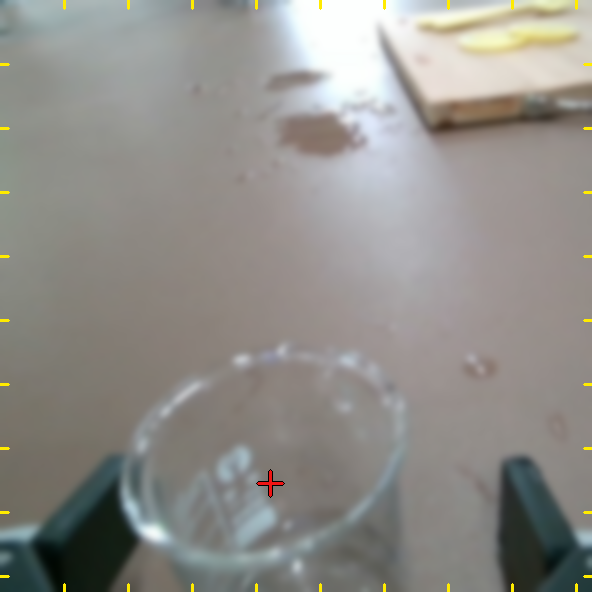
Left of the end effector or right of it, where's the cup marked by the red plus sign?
left

